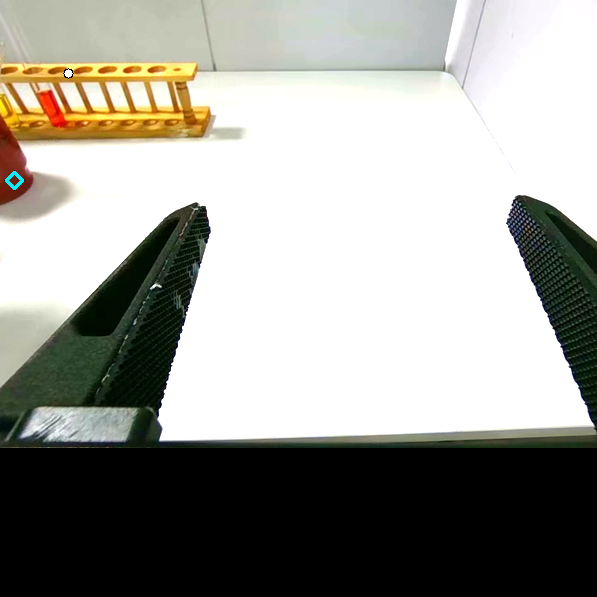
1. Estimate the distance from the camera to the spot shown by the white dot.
about 54.5cm
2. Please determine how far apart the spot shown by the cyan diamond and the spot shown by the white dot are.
about 16.7cm
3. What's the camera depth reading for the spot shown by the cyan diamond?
about 46.7cm
